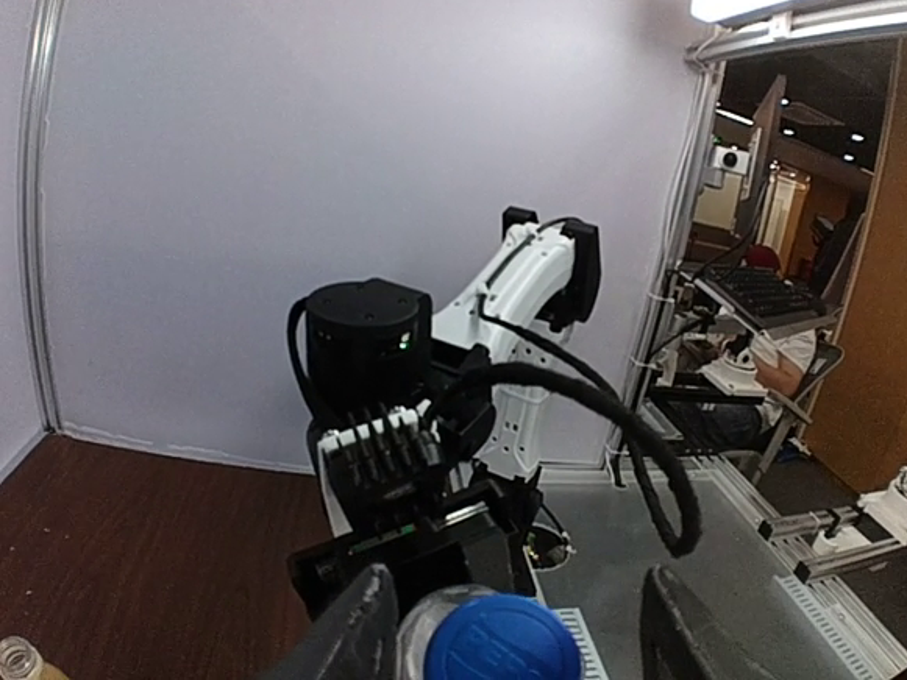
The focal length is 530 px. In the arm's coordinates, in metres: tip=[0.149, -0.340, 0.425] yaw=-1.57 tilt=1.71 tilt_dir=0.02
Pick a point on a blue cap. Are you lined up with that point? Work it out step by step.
Blue cap: at (501, 633)
Where the gripper would land if it went straight down: (519, 593)
Offset right in the picture ≈ -0.003 m
Offset up in the picture ≈ -0.010 m
Picture right, in the arm's axes = (cos(yaw), sin(yaw)) = (cos(-1.57), sin(-1.57)) = (0.001, -1.000)
Picture up, in the arm's axes = (-sin(yaw), cos(yaw)) = (1.000, 0.001)
Move = offset right · picture right + offset up · picture up = -0.003 · (0.001, -1.000) + (-0.010) · (1.000, 0.001) = (-0.010, 0.003) m
Goal = tip + move = (0.149, -0.340) + (-0.010, 0.003) = (0.139, -0.337) m
Length of the move = √((-0.010)² + 0.003²) = 0.010 m
Lined up (within 0.02 m)? 0.010 < 0.02, so yes
